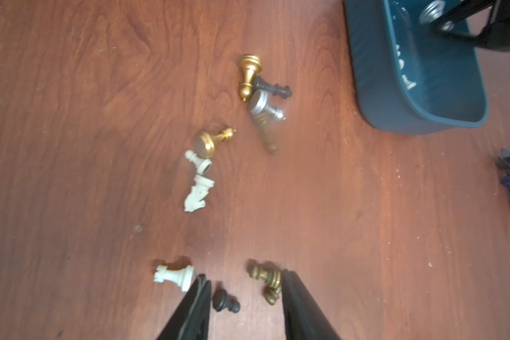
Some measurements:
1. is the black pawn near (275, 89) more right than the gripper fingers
yes
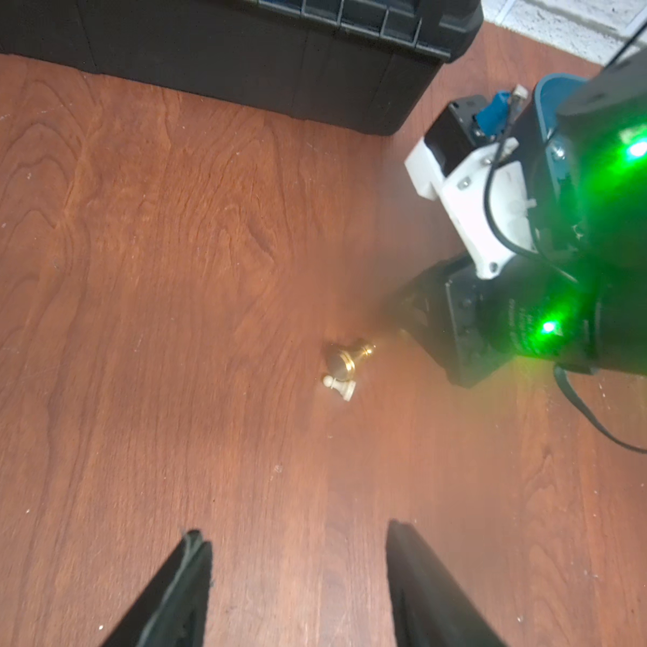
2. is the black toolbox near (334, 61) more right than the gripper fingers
yes
